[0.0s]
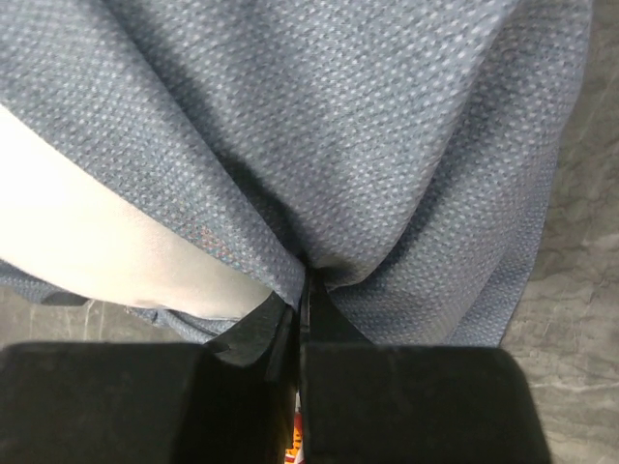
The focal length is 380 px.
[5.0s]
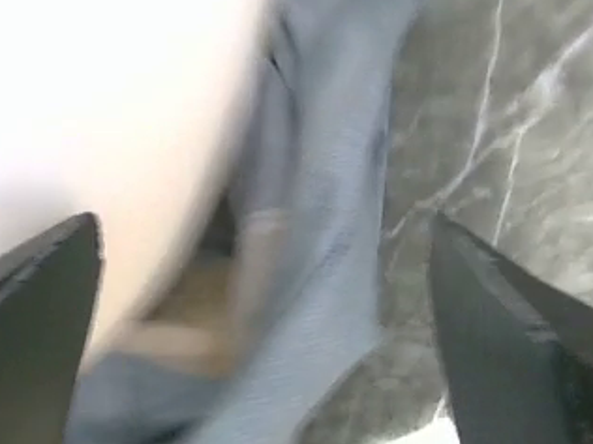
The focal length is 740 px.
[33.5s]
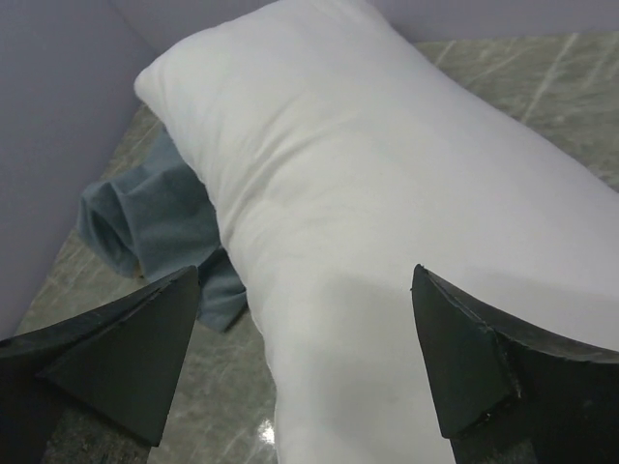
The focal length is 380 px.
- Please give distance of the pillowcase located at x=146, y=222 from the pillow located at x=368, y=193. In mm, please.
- 328 mm
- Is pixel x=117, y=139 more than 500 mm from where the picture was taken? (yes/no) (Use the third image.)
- yes
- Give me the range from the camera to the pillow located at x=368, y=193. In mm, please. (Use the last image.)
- 229 mm
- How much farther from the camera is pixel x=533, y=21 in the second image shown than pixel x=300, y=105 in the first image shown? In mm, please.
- 221 mm
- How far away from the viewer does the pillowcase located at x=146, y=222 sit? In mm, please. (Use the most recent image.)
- 456 mm
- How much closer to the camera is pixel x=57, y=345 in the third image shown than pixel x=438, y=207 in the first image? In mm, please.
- 43 mm
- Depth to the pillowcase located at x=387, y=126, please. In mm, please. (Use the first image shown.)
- 101 mm
